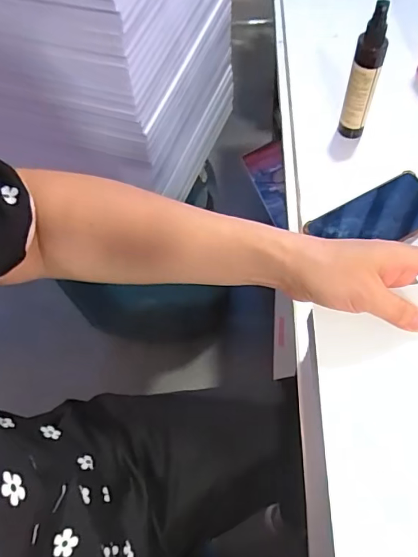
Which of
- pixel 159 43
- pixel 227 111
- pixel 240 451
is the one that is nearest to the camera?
pixel 240 451

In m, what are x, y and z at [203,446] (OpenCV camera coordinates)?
(-0.002, 0.172, 0.436)

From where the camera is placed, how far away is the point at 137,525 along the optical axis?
37.9cm

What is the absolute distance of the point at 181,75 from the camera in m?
0.650

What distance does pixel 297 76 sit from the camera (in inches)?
43.57

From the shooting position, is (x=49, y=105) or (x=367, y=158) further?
(x=367, y=158)

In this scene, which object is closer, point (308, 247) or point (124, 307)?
point (308, 247)

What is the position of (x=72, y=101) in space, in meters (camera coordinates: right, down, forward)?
(-0.150, -0.202, 0.565)

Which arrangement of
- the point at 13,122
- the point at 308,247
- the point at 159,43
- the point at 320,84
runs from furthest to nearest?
1. the point at 320,84
2. the point at 13,122
3. the point at 159,43
4. the point at 308,247

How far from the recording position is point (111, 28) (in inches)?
18.35

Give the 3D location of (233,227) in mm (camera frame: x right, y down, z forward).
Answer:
(22, -36, 332)

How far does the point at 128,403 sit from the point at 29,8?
1.328 ft

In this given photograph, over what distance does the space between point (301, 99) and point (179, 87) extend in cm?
60.4

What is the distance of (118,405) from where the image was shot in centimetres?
49.1

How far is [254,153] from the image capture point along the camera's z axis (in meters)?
1.403

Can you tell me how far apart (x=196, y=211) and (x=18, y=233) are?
122mm

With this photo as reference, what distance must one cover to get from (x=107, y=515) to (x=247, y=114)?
1682 millimetres

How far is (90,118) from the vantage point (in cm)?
58.2

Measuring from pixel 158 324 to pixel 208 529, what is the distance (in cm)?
72.2

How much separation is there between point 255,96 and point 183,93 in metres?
1.131

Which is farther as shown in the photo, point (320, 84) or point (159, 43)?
point (320, 84)

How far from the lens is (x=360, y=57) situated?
0.497 metres

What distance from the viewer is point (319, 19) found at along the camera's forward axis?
0.965 meters
